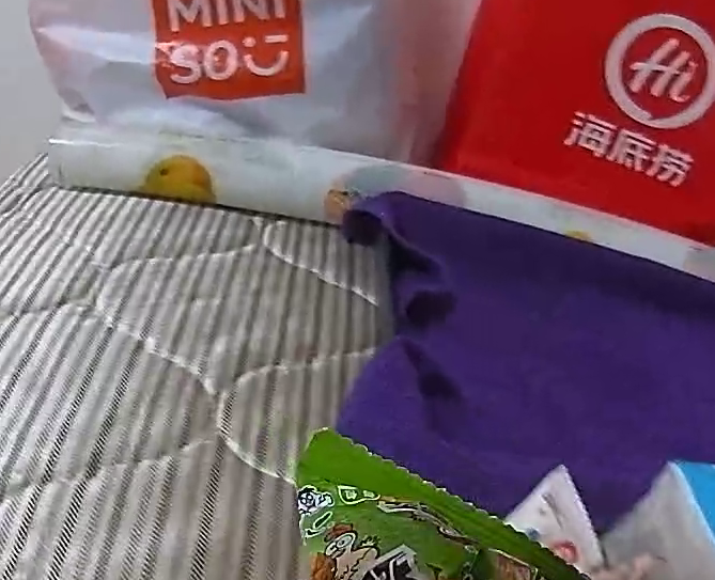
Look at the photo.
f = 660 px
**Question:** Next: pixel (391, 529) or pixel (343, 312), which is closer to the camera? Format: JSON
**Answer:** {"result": "pixel (391, 529)"}

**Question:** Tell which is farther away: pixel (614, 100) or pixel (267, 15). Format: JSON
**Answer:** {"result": "pixel (614, 100)"}

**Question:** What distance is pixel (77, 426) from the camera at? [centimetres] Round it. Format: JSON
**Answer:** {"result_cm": 24}

